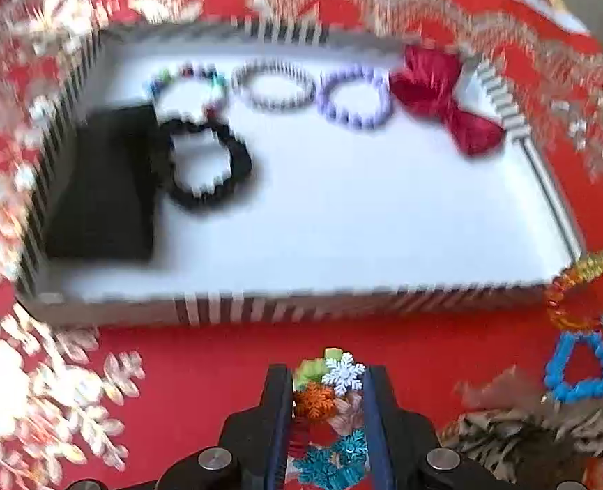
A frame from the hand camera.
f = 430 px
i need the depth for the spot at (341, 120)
11.8 inches

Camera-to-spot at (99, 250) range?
7.9 inches

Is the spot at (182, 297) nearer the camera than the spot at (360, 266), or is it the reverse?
The spot at (182, 297)

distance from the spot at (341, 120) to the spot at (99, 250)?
7.3 inches

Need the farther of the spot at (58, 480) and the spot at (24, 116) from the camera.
The spot at (24, 116)

